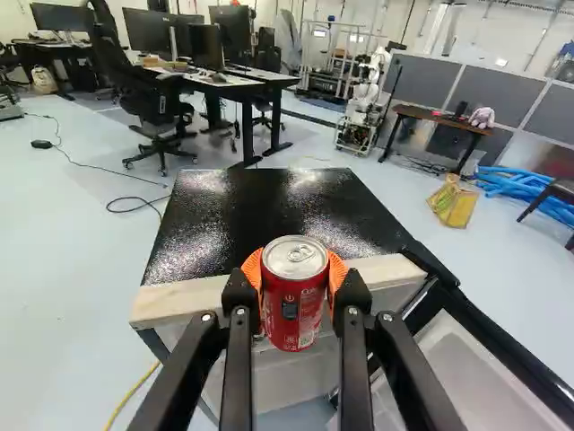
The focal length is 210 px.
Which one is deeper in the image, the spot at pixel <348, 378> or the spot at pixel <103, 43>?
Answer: spot at pixel <103, 43>
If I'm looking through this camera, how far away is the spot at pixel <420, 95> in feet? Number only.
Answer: 8.7
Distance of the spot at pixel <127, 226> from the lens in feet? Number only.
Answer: 4.7
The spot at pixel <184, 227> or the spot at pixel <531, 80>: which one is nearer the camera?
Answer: spot at pixel <184, 227>
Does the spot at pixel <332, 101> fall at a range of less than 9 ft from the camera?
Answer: no
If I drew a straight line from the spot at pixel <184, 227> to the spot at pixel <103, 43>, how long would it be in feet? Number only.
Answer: 6.3
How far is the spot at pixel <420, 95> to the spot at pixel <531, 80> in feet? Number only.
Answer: 3.5
